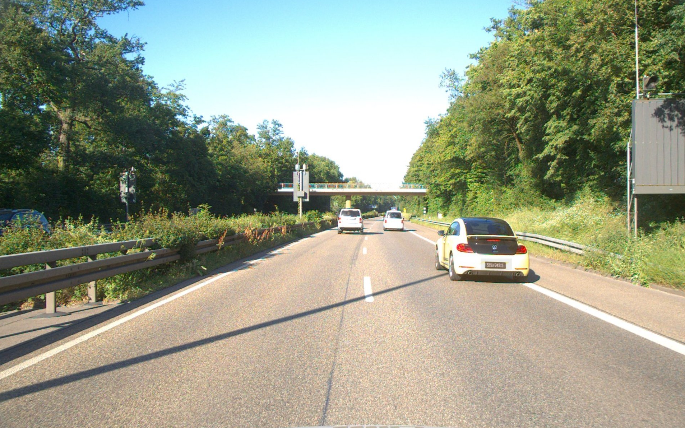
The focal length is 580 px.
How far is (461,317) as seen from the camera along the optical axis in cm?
865

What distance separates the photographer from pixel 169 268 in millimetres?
13294

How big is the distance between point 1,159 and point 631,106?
3144cm

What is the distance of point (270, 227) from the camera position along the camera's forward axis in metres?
26.8

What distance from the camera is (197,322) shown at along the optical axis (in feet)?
26.3

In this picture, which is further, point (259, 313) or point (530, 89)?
point (530, 89)

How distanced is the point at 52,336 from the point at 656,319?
28.1ft

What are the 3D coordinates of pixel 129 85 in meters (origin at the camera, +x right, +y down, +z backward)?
(-14.99, -8.65, -41.02)

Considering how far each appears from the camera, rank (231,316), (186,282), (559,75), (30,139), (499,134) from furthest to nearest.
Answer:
(499,134) > (30,139) > (559,75) > (186,282) > (231,316)

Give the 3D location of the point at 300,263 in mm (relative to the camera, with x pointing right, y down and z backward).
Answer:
(-1220, 1390, -17079)

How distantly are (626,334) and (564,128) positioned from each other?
75.0 feet

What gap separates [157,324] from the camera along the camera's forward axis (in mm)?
7814

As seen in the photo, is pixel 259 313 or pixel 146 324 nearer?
pixel 146 324

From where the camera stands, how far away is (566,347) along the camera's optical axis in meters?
6.79

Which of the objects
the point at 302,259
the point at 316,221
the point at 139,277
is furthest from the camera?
the point at 316,221

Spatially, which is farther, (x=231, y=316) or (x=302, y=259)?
(x=302, y=259)

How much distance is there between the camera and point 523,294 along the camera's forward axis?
37.5 feet

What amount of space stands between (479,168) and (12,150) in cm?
3901

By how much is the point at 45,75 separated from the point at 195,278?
2450cm

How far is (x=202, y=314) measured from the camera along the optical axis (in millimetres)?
8627

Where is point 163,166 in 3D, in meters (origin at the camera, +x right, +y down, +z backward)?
(-19.86, -4.98, -64.38)

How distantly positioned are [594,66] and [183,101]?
167 ft

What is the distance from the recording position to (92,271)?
366 inches
